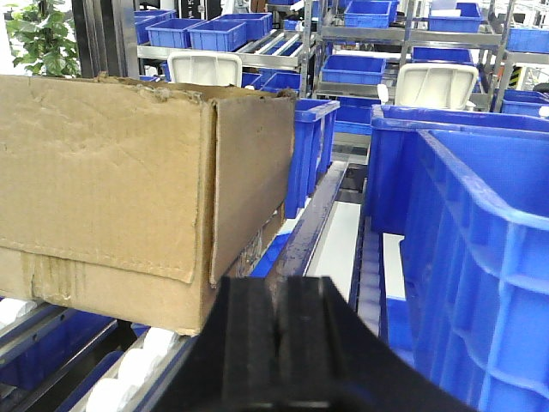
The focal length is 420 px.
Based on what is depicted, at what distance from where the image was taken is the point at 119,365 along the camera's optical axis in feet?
1.114

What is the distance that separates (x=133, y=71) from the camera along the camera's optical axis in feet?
2.958

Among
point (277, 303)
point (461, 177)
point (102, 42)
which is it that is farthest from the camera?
point (102, 42)

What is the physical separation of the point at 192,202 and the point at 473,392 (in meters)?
0.219

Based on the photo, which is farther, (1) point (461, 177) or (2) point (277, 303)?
(1) point (461, 177)

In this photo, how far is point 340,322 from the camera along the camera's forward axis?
0.308 feet

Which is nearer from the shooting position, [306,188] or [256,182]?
[256,182]

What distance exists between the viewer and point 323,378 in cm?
7.6

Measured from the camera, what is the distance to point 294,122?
2.114 feet

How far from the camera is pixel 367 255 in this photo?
1.801ft

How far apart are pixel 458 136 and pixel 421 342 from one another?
290mm

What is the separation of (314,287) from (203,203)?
229mm

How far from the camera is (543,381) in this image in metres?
0.201

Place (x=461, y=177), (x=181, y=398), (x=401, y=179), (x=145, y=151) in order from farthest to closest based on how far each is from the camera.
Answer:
(x=401, y=179) > (x=145, y=151) > (x=461, y=177) > (x=181, y=398)

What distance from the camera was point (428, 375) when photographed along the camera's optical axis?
12.32 inches

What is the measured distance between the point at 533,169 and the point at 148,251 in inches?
18.89

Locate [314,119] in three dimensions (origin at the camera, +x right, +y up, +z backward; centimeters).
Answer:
(6.3, 11.4, -66.6)

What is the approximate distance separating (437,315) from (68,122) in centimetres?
31.5

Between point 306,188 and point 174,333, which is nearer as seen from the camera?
point 174,333

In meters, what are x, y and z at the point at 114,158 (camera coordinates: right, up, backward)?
(-0.125, 0.027, -0.335)

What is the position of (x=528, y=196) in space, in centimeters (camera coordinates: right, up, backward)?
(33.2, -0.5, -55.8)

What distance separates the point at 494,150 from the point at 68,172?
0.492 m

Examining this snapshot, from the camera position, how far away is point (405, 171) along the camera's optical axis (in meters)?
0.651
